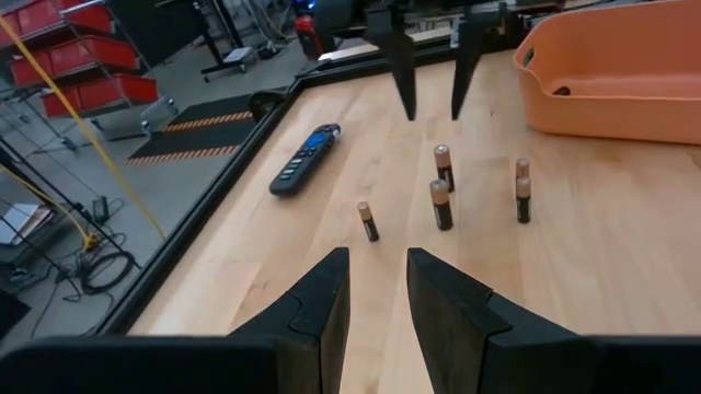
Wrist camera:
Towing the black remote and the dark battery @ (x=524, y=181) away from the lens together, is the dark battery @ (x=524, y=181) the trailing one?

yes

To set a cup at the far left of the pair in the image, next to which object should it go, the black remote or the dark battery @ (x=524, y=181)?

the black remote

Suppose something hits the black-and-copper battery @ (x=439, y=185) on the side next to the black remote. Does the black-and-copper battery @ (x=439, y=185) move left or right in the image?

right

Applying a synthetic depth-of-field filter focused right near the lens, which would lose less detail, the dark battery @ (x=524, y=181) or the black remote?

the dark battery

